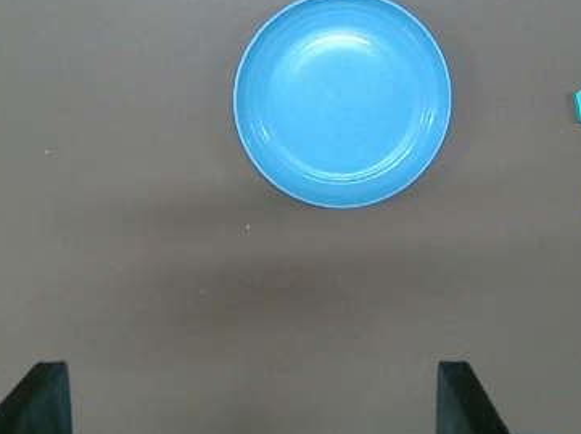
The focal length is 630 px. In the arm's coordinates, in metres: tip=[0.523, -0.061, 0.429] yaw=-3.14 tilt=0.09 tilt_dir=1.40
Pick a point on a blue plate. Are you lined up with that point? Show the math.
Blue plate: at (342, 94)
Going straight down, the gripper lands at: (290, 126)
Gap right in the picture ~ 0.049 m
Gap up in the picture ~ 0.030 m
Picture right, in the arm's axes = (cos(yaw), sin(yaw)) = (cos(-3.14), sin(-3.14)) = (-1.000, -0.002)
Picture up, in the arm's axes = (-sin(yaw), cos(yaw)) = (0.002, -1.000)
Move = gap right * picture right + gap up * picture up = 0.049 * (-1.000, -0.002) + 0.030 * (0.002, -1.000) = (-0.049, -0.030) m
Target = tip + move = (0.523, -0.061) + (-0.049, -0.030) = (0.474, -0.091) m
Distance to move = sqrt((-0.049)**2 + (-0.030)**2) = 0.057 m
Lined up (within 0.02 m)? 0.057 >= 0.02, so no
